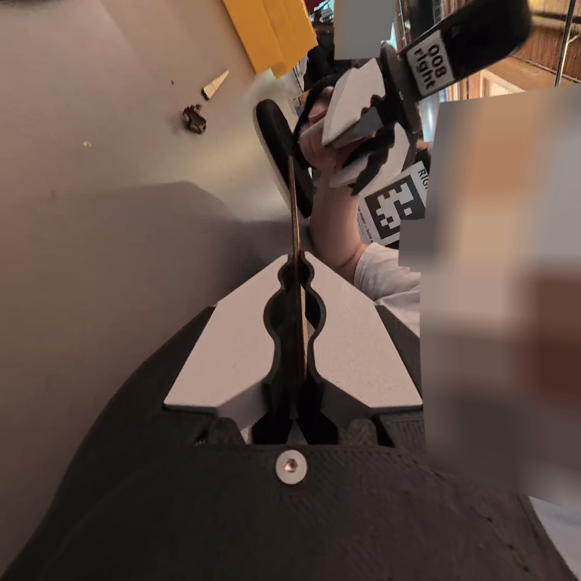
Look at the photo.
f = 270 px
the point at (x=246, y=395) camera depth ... 0.069 metres.
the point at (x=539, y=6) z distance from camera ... 3.092 metres.
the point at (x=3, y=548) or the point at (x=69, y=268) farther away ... The point at (x=69, y=268).
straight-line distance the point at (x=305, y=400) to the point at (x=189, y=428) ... 0.054 metres.
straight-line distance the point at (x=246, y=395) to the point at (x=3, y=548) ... 0.074 metres.
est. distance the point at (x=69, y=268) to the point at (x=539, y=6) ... 5.627 metres.
